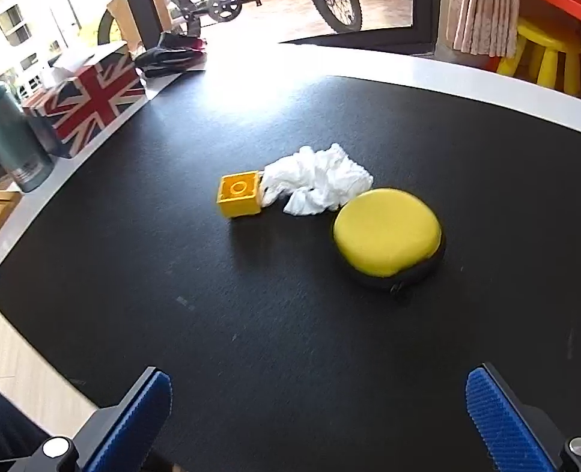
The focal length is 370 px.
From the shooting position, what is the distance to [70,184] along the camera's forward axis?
15.97 inches

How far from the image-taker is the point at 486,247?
0.25 m

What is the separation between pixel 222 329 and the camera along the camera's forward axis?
24.4cm

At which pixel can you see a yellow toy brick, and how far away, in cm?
(241, 194), 29.7 cm

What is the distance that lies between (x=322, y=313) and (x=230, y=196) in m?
0.13

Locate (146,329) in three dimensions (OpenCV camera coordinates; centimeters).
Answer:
(-10.8, 6.7, 25.4)

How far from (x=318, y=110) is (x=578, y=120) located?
0.32 m

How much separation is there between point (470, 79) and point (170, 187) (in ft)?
1.25

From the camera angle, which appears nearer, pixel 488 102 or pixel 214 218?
pixel 214 218

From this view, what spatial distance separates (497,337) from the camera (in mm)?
204

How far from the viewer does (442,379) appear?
0.20 m

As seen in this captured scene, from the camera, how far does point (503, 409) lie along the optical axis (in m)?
0.08

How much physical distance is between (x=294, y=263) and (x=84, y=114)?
39.1 centimetres

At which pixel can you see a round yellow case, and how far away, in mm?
(385, 235), 234 mm

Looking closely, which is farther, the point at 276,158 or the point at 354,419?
the point at 276,158

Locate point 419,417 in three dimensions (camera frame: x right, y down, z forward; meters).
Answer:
(0.073, 0.103, 0.184)

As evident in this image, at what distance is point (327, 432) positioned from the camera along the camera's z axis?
0.19m

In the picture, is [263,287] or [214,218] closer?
[263,287]

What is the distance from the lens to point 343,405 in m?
0.20
